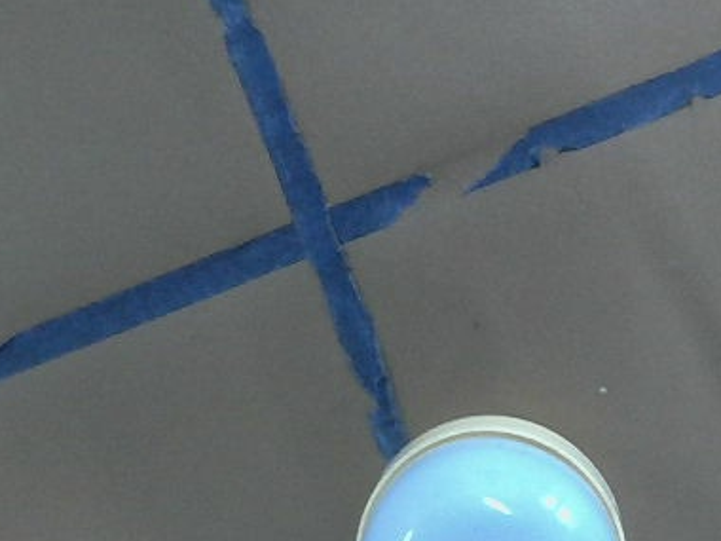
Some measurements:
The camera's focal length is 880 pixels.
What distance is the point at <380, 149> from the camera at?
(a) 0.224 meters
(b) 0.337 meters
a

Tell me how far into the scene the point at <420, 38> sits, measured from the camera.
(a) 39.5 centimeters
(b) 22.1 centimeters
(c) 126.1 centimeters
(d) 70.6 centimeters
b

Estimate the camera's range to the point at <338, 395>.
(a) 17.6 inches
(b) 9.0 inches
b

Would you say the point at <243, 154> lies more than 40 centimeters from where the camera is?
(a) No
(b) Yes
a

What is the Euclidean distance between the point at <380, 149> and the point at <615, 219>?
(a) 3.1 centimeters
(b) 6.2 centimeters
b

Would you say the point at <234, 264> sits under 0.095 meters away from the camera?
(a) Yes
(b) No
b

